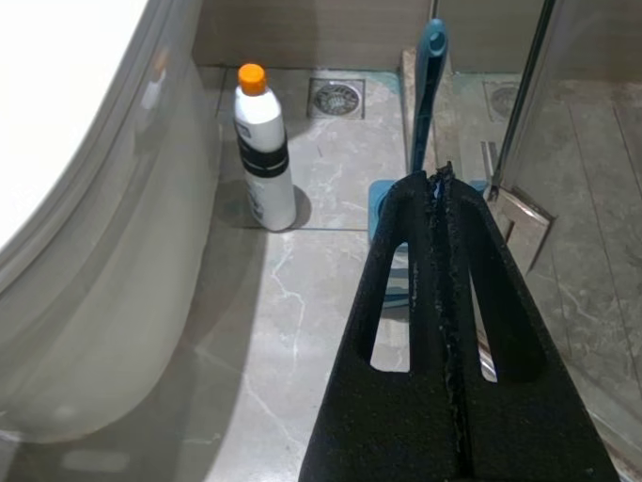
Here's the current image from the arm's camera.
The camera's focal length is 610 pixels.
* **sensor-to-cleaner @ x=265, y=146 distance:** 0.768 metres
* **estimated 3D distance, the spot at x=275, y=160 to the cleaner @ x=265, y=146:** 0.031 metres
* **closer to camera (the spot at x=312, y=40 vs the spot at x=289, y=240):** The spot at x=289, y=240
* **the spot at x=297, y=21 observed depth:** 1.028 metres
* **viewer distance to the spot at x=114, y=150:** 0.472 metres
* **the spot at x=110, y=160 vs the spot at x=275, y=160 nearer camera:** The spot at x=110, y=160
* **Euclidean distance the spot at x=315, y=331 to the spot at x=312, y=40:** 0.535 metres
